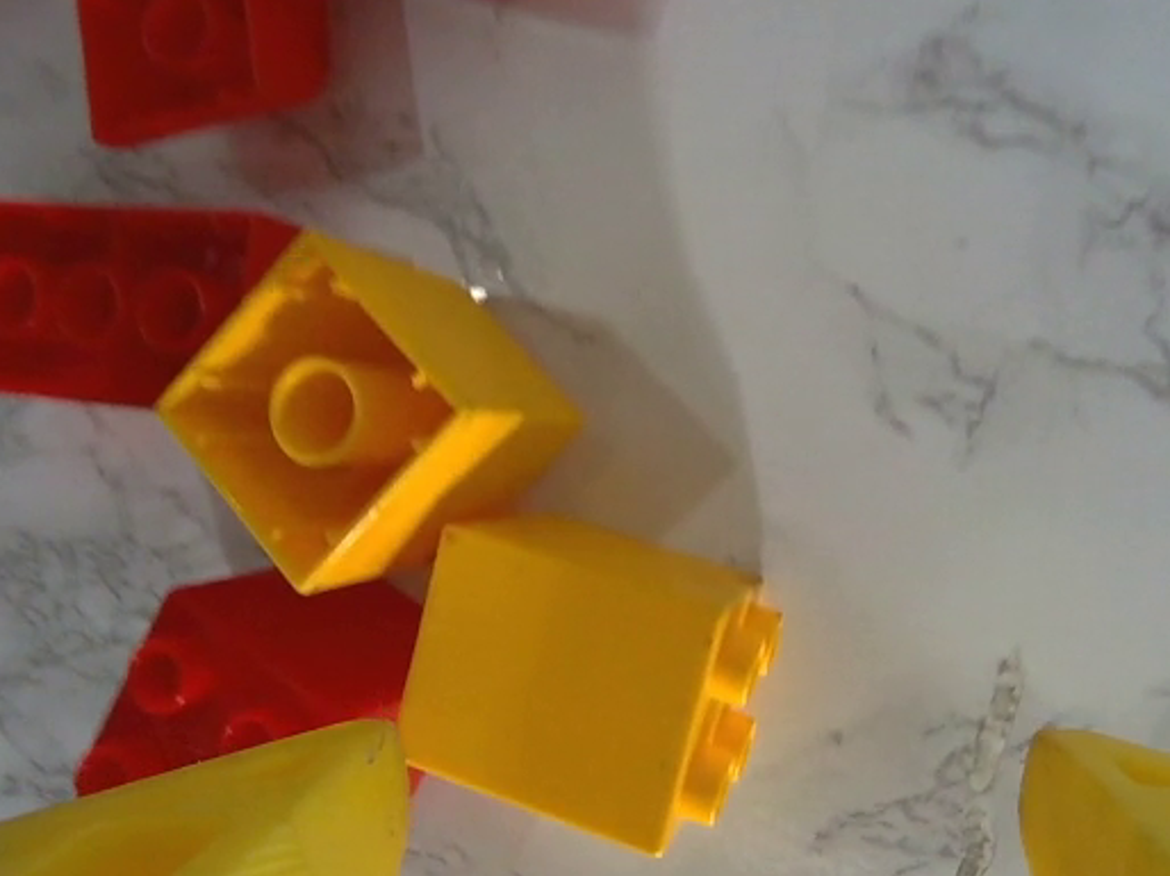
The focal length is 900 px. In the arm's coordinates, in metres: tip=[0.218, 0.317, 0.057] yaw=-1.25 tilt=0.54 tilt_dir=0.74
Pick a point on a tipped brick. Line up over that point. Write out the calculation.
Tipped brick: at (586, 672)
Spot straight below the gripper: (786, 682)
Offset right in the picture ≈ -0.019 m
Offset up in the picture ≈ 0.007 m
Picture right, in the arm's axes = (cos(yaw), sin(yaw)) = (cos(-1.25), sin(-1.25)) = (0.315, -0.949)
Picture up, in the arm's axes = (-sin(yaw), cos(yaw)) = (0.949, 0.315)
Move = offset right × picture right + offset up × picture up = -0.019 × (0.315, -0.949) + 0.007 × (0.949, 0.315) = (0.001, 0.020) m
Target = tip + move = (0.218, 0.317) + (0.001, 0.020) = (0.219, 0.337) m
Distance to move = √(0.001² + 0.020²) = 0.02002 m
Lined up before the move (within 0.02 m)? 0.02002 ≥ 0.02, so no
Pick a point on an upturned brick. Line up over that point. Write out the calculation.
Upturned brick: at (347, 410)
Spot straight below the gripper: (786, 682)
Offset right in the picture ≈ -0.049 m
Offset up in the picture ≈ 0.039 m
Picture right, in the arm's axes = (cos(yaw), sin(yaw)) = (cos(-1.25), sin(-1.25)) = (0.315, -0.949)
Picture up, in the arm's axes = (-sin(yaw), cos(yaw)) = (0.949, 0.315)
Move = offset right × picture right + offset up × picture up = -0.049 × (0.315, -0.949) + 0.039 × (0.949, 0.315) = (0.022, 0.059) m
Target = tip + move = (0.218, 0.317) + (0.022, 0.059) = (0.240, 0.376) m
Distance to move = √(0.022² + 0.059²) = 0.063 m
Lined up before the move (within 0.02 m)? 0.063 ≥ 0.02, so no
